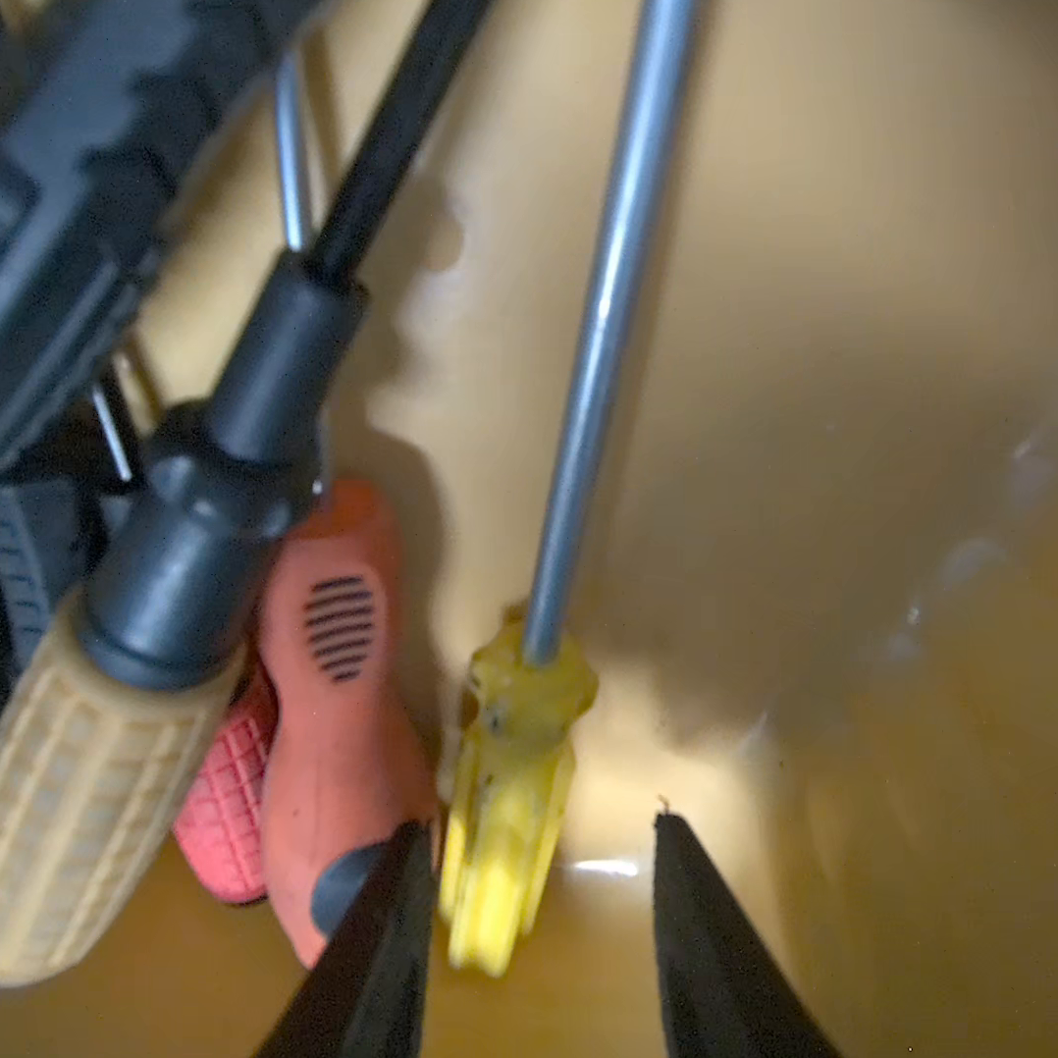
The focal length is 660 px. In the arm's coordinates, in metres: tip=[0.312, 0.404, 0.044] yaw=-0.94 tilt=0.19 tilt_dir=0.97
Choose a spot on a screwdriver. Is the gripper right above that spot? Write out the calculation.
Screwdriver: at (531, 677)
Spot straight below the gripper: (531, 824)
Error right in the picture ~ -0.001 m
Error up in the picture ~ 0.023 m
Picture right, in the arm's axes = (cos(yaw), sin(yaw)) = (cos(-0.94), sin(-0.94)) = (0.590, -0.808)
Picture up, in the arm's axes = (-sin(yaw), cos(yaw)) = (0.808, 0.590)
Move = error right * picture right + error up * picture up = -0.001 * (0.590, -0.808) + 0.023 * (0.808, 0.590) = (0.018, 0.014) m
Target = tip + move = (0.312, 0.404) + (0.018, 0.014) = (0.330, 0.418) m
Length of the move = sqrt(0.018**2 + 0.014**2) = 0.023 m
Lined up (within 0.02 m)? 0.023 >= 0.02, so no
